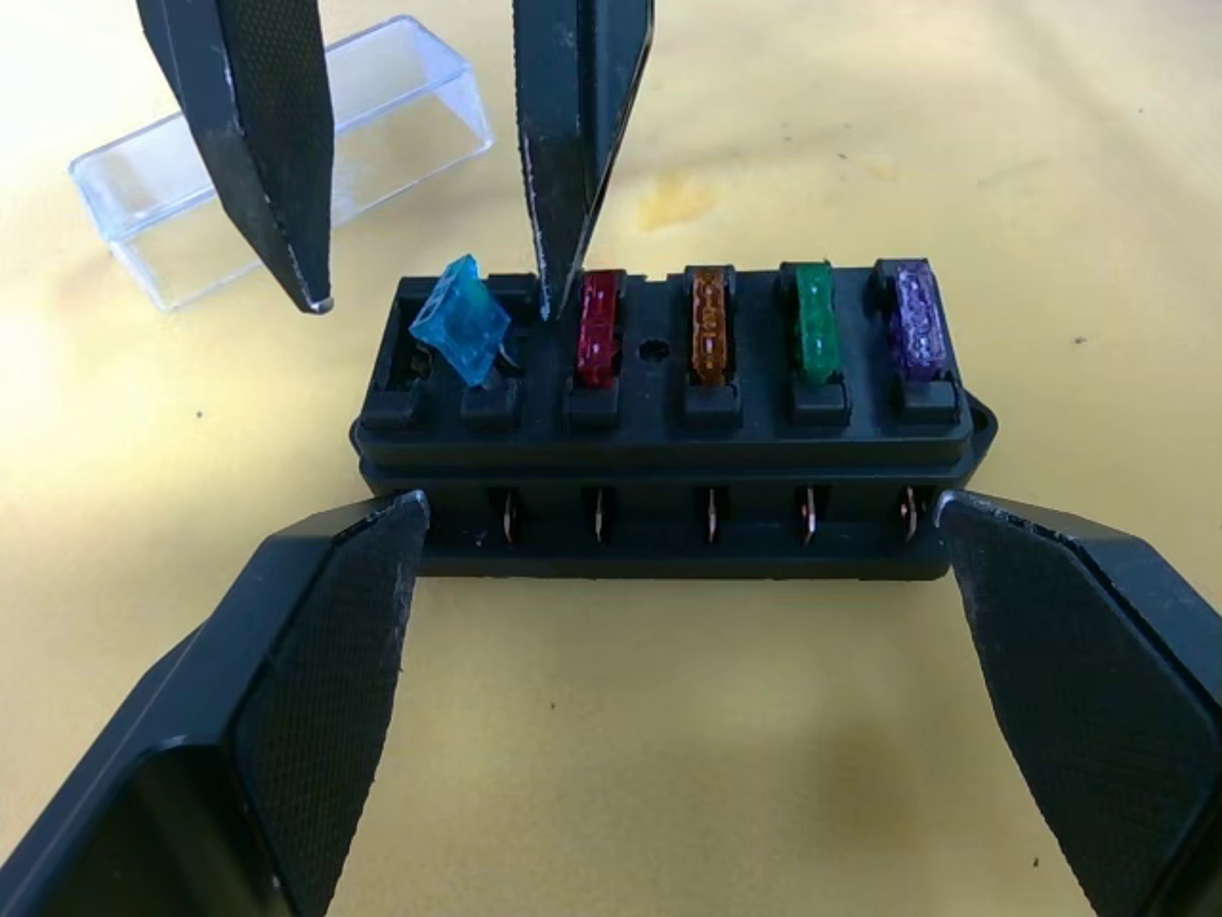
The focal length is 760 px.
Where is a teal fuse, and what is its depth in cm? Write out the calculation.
Position in the image: (461, 323)
Endpoints: (433, 288), (515, 360)
Apparent size = √((515 − 433)² + (360 − 288)²) = 109 px
Physical size ≈ 1.7 cm
Distance from the camera = focal length × physical size / apparent size = 760 × 1.7 / 109 = 11.9 cm
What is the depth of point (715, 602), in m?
0.129
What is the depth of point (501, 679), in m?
0.125
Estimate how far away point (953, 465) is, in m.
0.114
